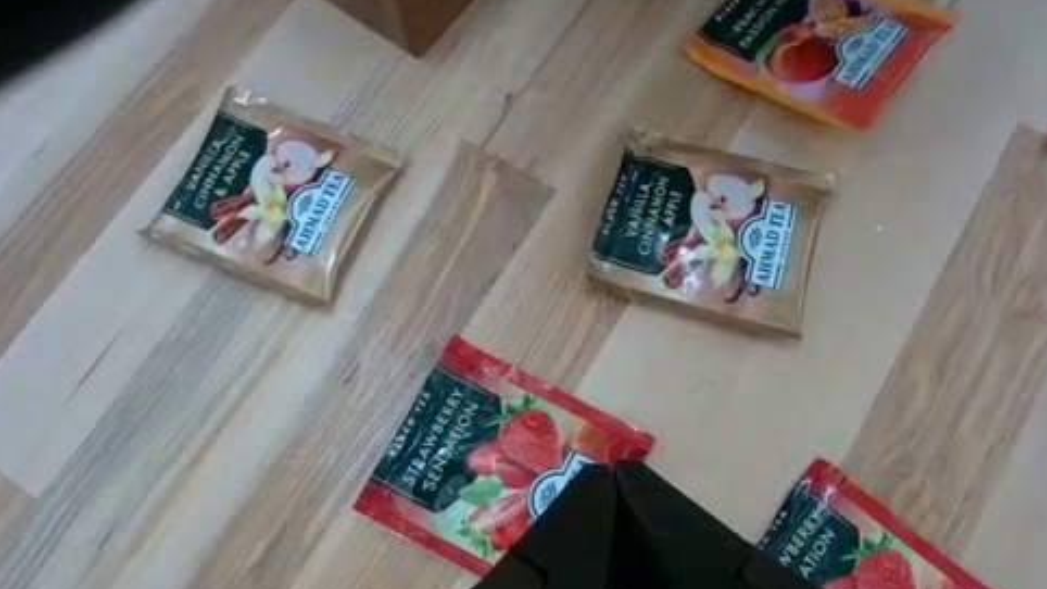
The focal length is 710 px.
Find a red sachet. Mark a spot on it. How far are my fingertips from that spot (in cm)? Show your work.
Where the fingertips would meet: at (617, 498), depth: about 11.0 cm
Red sachet: at (496, 440), depth: about 23.1 cm
Ahead = object depth - fingertip depth = 23.1 - 11.0 = 12.1 cm
Right of the fingertips: about -2.8 cm
Down from the fingertips: about 0.2 cm
Straight-line distance = sqrt(ahead^2 + right^2 + down^2) = sqrt(12.1^2 + (-2.8)^2 + 0.2^2) = 12.4 cm
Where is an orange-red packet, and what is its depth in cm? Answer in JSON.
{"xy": [815, 40], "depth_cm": 26.4}
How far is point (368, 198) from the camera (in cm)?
25.0
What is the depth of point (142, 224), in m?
0.25
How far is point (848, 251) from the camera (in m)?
0.25
